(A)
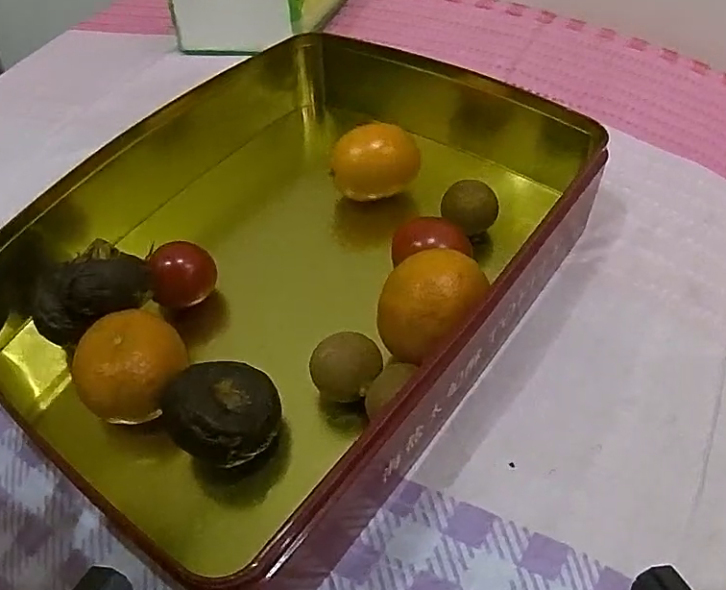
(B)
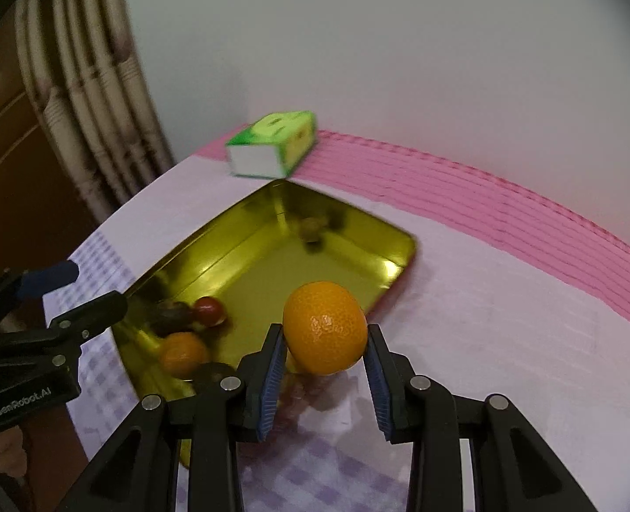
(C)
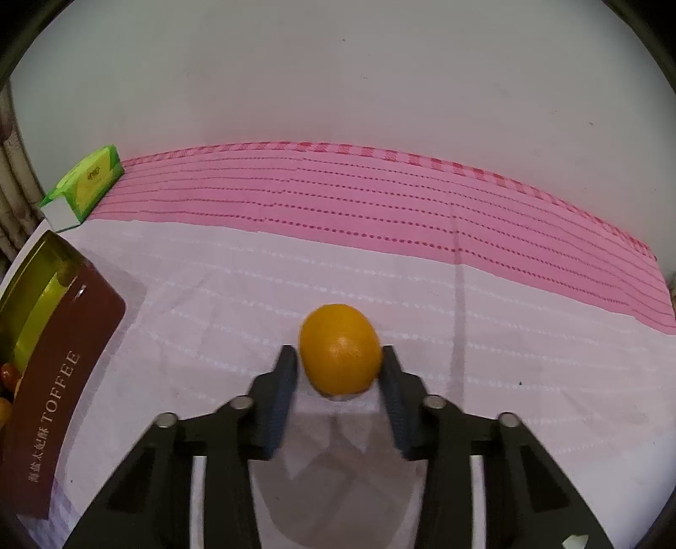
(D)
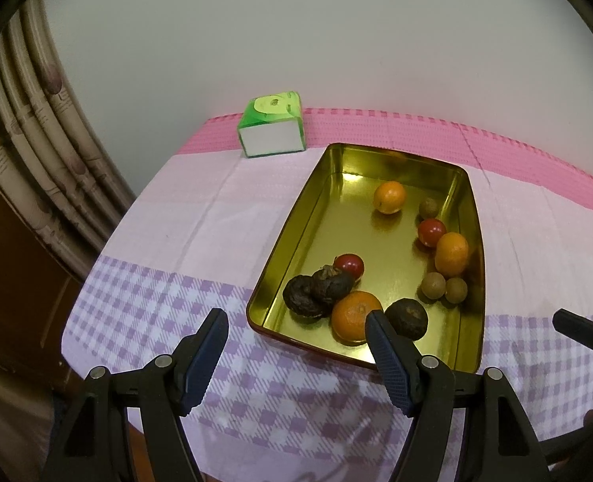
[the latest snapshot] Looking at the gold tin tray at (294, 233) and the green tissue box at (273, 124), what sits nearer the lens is the gold tin tray.
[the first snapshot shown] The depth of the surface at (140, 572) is 167 millimeters.
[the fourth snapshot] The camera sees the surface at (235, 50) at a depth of 378 millimeters.
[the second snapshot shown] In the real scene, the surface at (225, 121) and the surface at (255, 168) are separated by 369 millimeters, point to point.
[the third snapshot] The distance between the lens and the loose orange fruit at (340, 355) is 100 millimeters.
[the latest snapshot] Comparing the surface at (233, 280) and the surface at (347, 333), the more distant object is the surface at (233, 280).
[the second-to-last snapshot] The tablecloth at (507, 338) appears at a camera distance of 130 millimeters.
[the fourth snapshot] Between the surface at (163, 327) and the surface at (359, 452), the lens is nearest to the surface at (359, 452).
